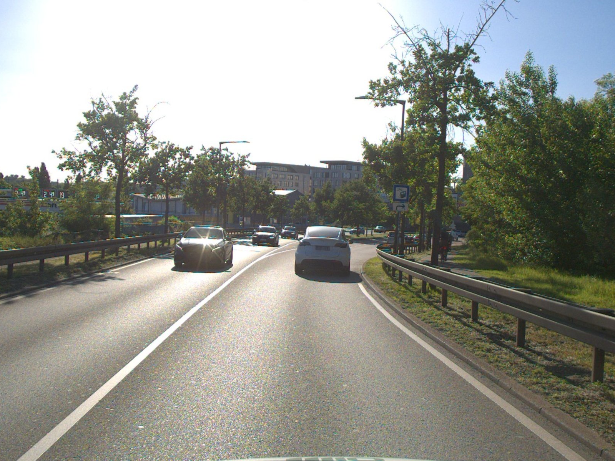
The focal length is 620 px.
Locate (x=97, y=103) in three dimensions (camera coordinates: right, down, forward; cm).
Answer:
(-859, -495, 2534)

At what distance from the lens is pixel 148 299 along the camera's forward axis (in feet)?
42.0

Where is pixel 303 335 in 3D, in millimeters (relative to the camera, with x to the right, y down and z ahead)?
(-52, 1450, 9032)

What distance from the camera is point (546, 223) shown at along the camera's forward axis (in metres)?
23.2

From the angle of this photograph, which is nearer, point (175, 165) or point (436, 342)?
point (436, 342)

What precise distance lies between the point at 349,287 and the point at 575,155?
10.6 metres

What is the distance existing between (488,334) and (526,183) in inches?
659

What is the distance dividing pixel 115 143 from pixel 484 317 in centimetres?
1988

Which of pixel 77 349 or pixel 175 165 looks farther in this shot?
pixel 175 165

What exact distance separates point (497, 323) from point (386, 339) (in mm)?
2322

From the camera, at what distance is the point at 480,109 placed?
50.7 feet

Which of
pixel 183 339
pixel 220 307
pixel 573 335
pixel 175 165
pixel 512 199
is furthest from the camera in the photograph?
pixel 175 165

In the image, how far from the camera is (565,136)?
22256mm

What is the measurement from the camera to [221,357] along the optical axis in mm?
7366

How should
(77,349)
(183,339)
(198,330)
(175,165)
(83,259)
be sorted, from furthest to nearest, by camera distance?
(175,165)
(83,259)
(198,330)
(183,339)
(77,349)

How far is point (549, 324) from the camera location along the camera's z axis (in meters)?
6.61

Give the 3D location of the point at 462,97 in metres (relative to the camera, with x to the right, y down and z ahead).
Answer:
(3.90, -3.20, 15.63)

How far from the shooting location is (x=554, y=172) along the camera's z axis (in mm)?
24146

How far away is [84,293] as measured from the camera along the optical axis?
530 inches

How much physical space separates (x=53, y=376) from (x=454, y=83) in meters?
10.7

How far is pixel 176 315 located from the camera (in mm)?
10554

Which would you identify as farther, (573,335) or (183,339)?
(183,339)

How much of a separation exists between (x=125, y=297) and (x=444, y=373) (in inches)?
322
